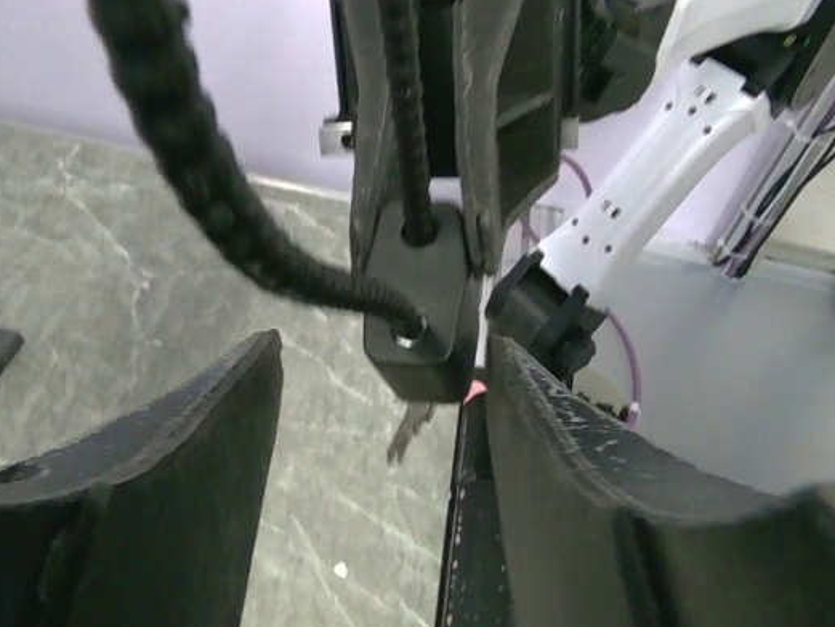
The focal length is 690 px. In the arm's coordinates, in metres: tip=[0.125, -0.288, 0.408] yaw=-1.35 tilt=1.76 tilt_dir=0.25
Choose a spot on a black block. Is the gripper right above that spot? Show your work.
Black block: at (425, 300)
Where the gripper would land: (381, 350)
Gap right in the image ≈ 0.006 m
Gap up in the image ≈ -0.011 m (measured parallel to the ground, though from here the point appears above the landing spot)
Image right, in the arm's axes = (cos(yaw), sin(yaw)) = (cos(-1.35), sin(-1.35)) = (0.219, -0.976)
Image up, in the arm's axes = (-sin(yaw), cos(yaw)) = (0.976, 0.219)
Move = gap right × image right + gap up × image up = 0.006 × (0.219, -0.976) + (-0.011) × (0.976, 0.219) = (-0.009, -0.008) m
Target = tip + move = (0.125, -0.288) + (-0.009, -0.008) = (0.116, -0.296) m
Distance to move = √((-0.009)² + (-0.008)²) = 0.012 m
Lined up (within 0.02 m)? 0.012 < 0.02, so yes
